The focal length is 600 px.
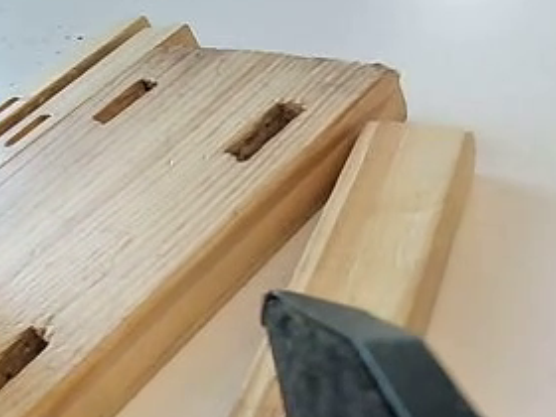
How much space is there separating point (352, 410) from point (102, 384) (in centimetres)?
10.9

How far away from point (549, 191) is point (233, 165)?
99mm

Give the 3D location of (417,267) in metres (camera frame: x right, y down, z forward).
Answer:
(0.036, 0.016, 0.174)

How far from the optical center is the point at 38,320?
172 mm

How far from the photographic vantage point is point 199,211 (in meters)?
0.20

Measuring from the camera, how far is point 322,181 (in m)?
0.22

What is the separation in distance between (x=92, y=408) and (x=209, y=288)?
5.2 cm

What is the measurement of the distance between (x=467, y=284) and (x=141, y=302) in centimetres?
9.6

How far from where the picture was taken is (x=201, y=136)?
229mm

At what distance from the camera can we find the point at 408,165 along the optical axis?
203mm

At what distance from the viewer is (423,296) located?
0.578 ft

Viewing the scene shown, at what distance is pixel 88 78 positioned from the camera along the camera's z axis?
294 mm

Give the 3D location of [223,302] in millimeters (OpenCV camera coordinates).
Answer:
(-17, 31, 198)

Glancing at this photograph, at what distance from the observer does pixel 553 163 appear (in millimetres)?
228

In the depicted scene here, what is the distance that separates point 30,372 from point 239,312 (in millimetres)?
70

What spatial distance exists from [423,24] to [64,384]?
244 millimetres

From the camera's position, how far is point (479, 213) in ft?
0.71

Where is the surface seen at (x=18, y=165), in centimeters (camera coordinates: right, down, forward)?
(-11.0, -2.0, 24.6)
